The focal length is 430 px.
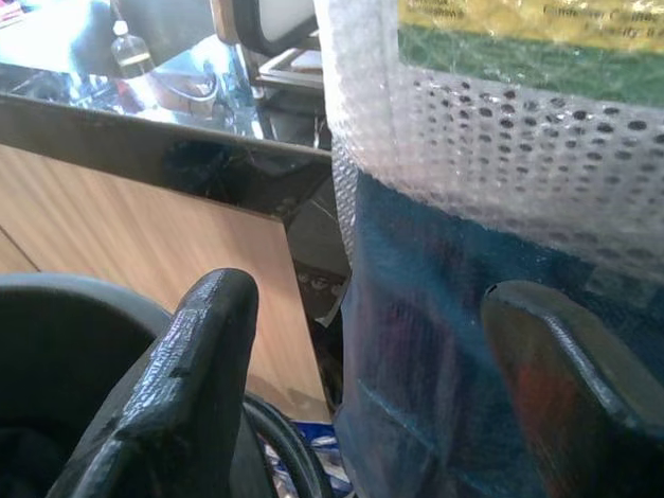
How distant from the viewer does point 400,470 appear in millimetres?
372

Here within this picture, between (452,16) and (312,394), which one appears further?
(312,394)

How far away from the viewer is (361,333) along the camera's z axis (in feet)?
1.10

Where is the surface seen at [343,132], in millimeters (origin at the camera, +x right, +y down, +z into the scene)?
(6, -57, 212)

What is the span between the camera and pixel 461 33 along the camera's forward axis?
0.434ft

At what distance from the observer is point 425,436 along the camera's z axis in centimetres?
32.0

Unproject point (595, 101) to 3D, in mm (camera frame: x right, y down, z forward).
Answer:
(77, -43, 124)

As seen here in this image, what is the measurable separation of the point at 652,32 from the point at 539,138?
4.3 centimetres

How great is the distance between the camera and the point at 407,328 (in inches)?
10.81

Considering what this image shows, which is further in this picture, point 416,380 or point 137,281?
point 137,281

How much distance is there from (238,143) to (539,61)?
31.8cm

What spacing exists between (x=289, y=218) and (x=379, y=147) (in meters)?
0.27

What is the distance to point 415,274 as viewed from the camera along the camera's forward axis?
0.24m

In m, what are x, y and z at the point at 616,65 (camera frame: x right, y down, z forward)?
(0.077, -0.049, 0.114)

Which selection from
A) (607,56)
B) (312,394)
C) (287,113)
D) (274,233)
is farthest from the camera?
(312,394)

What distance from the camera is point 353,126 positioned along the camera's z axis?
0.20 m

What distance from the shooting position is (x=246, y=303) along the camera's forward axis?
0.296 feet

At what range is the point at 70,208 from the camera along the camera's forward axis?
0.75 m

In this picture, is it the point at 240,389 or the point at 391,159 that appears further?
the point at 391,159

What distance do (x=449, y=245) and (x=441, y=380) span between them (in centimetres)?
10.7

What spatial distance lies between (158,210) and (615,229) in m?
0.57

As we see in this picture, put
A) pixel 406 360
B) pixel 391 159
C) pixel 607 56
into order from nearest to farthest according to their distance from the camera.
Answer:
pixel 607 56 < pixel 391 159 < pixel 406 360
